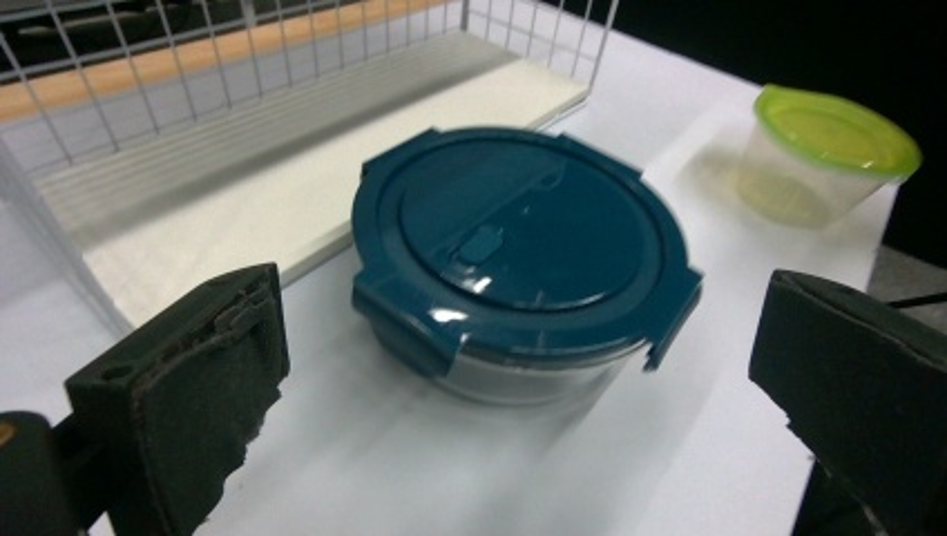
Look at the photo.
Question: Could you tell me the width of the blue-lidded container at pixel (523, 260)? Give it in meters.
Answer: 0.14 m.

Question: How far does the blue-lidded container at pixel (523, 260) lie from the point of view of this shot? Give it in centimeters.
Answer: 19 cm.

